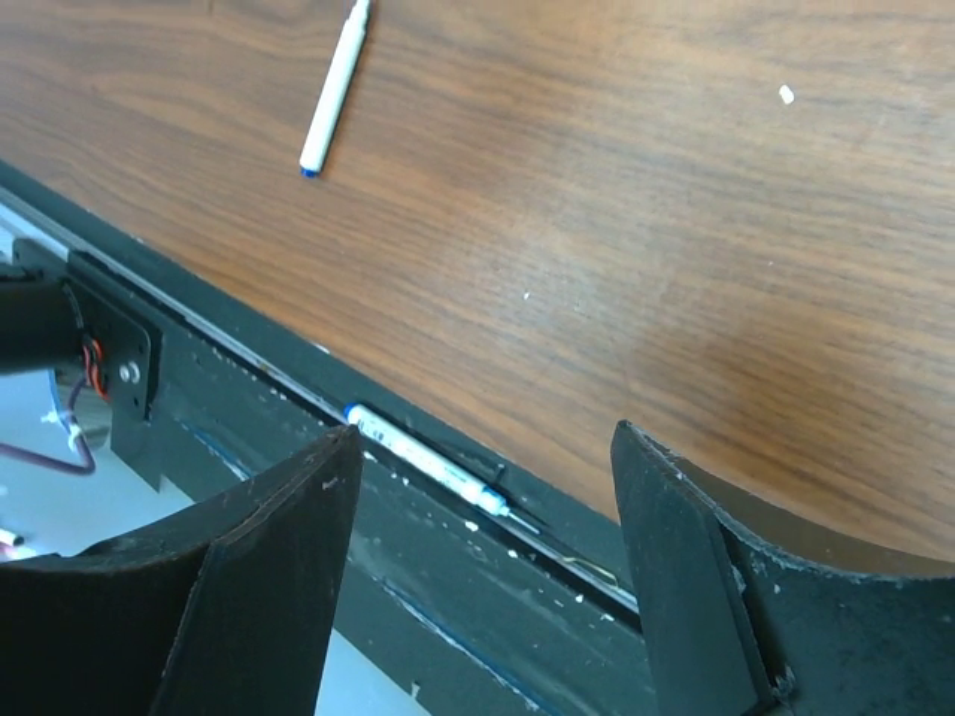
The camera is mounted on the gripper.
### How far must the fingertips go to be at the white pen @ 352,33?
A. 44 centimeters
B. 20 centimeters
C. 4 centimeters
D. 10 centimeters
B.

